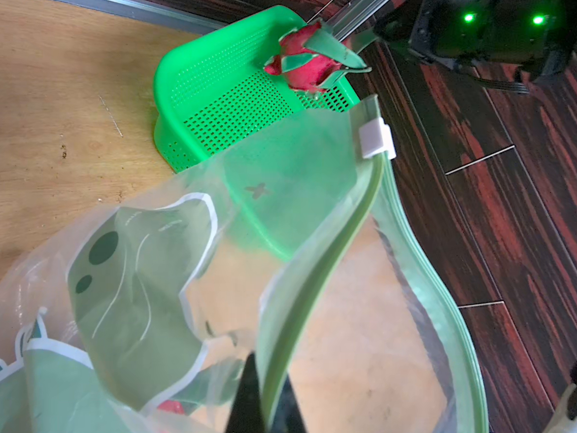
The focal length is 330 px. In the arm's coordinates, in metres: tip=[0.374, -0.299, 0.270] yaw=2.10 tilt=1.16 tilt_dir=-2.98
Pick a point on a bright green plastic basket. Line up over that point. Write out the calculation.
Bright green plastic basket: at (218, 98)
Where the gripper would land: (55, 386)
Error right in the image: about 0.113 m
Error up in the image: about 0.350 m
Image right, in the arm's axes = (cos(yaw), sin(yaw)) = (cos(2.10), sin(2.10)) = (-0.505, 0.863)
Image up, in the arm's axes = (-sin(yaw), cos(yaw)) = (-0.863, -0.505)
Move = error right * image right + error up * image up = 0.113 * (-0.505, 0.863) + 0.350 * (-0.863, -0.505) = (-0.359, -0.079) m
New position = tip + move = (0.374, -0.299) + (-0.359, -0.079) = (0.015, -0.378) m
Distance to move = sqrt((-0.359)^2 + (-0.079)^2) = 0.368 m
Lined up to begin with (within 0.02 m)? 0.368 >= 0.02, so no
